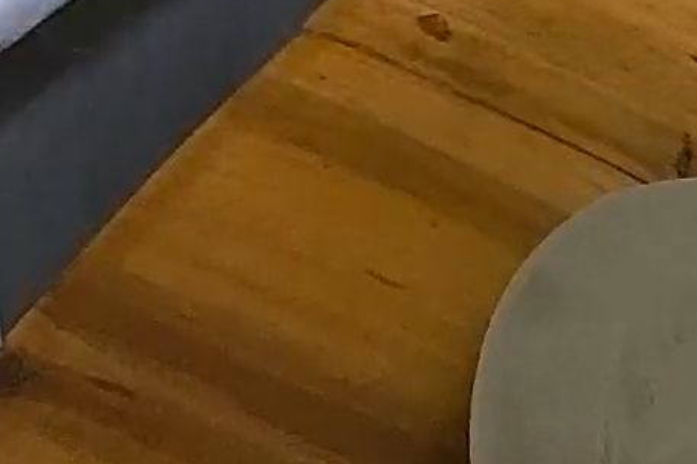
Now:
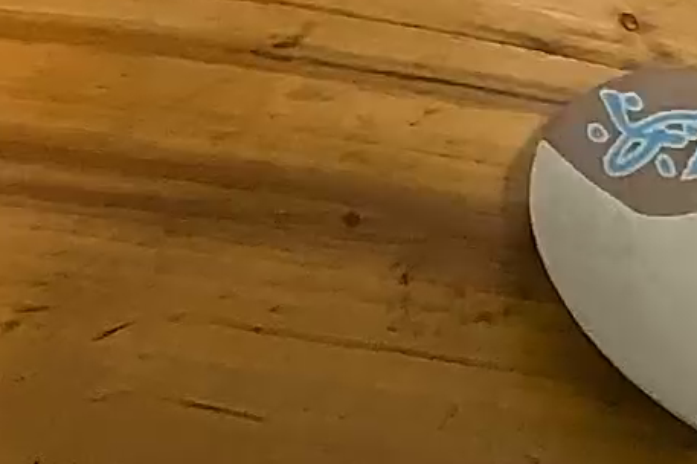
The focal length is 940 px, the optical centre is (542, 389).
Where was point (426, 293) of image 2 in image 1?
out of view
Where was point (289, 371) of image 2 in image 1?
out of view
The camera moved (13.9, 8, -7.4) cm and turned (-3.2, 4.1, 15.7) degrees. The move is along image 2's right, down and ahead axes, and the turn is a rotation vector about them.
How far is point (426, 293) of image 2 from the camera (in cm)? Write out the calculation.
In image 1: out of view, so can't triangulate
Estimated depth ≈ 23.4 cm
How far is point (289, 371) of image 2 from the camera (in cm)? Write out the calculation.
In image 1: out of view, so can't triangulate
Estimated depth ≈ 21.2 cm
